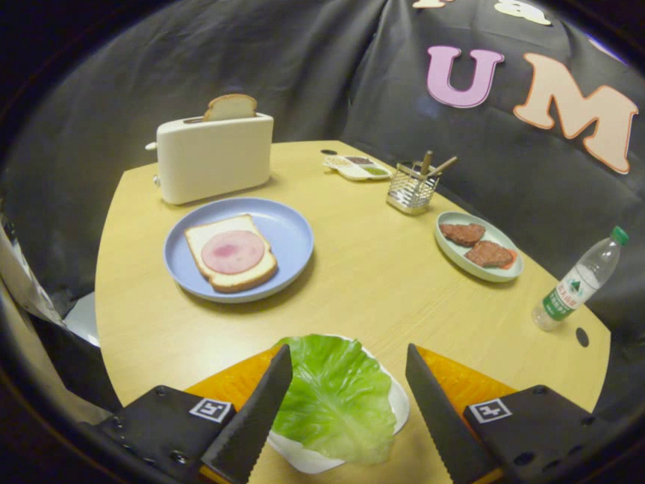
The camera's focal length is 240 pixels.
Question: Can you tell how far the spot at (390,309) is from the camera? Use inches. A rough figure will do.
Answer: about 11 inches

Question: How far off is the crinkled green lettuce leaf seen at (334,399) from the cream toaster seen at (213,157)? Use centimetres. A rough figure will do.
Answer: about 42 centimetres

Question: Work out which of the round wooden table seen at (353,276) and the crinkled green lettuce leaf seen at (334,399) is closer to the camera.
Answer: the crinkled green lettuce leaf

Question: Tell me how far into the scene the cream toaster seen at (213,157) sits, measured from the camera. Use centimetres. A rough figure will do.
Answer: about 37 centimetres

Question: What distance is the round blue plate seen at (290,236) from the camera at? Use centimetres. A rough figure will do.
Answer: about 36 centimetres

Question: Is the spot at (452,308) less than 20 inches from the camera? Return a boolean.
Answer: true

